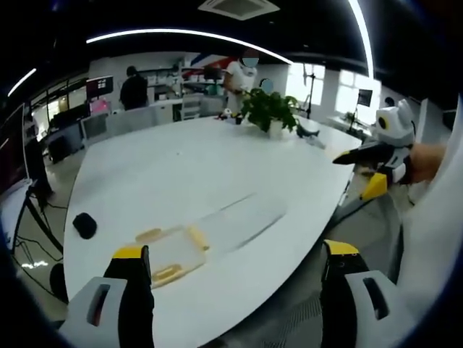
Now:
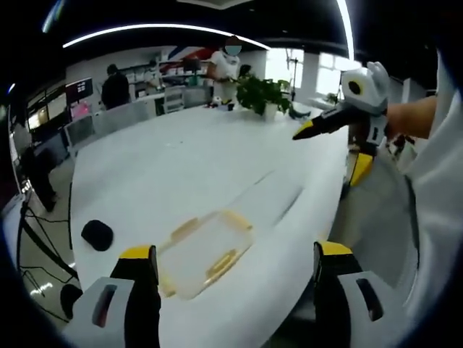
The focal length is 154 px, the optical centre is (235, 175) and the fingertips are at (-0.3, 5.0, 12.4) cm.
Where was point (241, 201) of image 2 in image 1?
[209, 221]
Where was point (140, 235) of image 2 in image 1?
[118, 232]
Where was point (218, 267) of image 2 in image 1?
[162, 275]
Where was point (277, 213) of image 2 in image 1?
[241, 238]
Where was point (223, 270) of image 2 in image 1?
[168, 279]
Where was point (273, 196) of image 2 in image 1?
[244, 221]
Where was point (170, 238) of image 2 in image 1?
[135, 240]
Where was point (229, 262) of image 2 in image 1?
[173, 275]
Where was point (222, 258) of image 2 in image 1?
[166, 269]
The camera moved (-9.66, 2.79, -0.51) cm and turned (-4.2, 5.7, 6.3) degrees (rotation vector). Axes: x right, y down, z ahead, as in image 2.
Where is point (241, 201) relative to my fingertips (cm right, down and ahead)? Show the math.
In image 1: (209, 221)
Lens distortion: small
Without the rotation = (209, 221) rotated by (4.2, -5.7, -6.3) degrees = (198, 213)
Disparity in x = 198 - 241 = -43 px
Pixels from centre = 198 - 235 = -37 px
Depth = (focal length · move right - pixels from centre · move ahead) / disparity = (154 · (-9.66) - (-37) · (-0.51)) / (-43) = (-1487.64 - 18.87) / (-43) = -1506.51 / (-43) = 35.0 cm
Right of the camera ≈ 1.5 cm
Down from the camera ≈ 6.2 cm
Offset = (right, down, depth) - fingertips = (1.5, 6.2, 35.0) - (-0.3, 5.0, 12.4) = (1.8, 1.2, 22.6) cm
Between the fingers? no
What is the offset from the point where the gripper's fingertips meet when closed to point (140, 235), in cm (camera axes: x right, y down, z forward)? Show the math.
In image 1: (118, 232)
Lens distortion: too large to triangulate
Depth by eye ≈ 25.0 cm
Right of the camera ≈ -19.2 cm
Down from the camera ≈ 12.3 cm
Offset = (right, down, depth) - fingertips = (-19.2, 12.3, 25.0) - (-0.3, 5.0, 12.4) = (-18.9, 7.3, 12.6) cm
Between the fingers? no
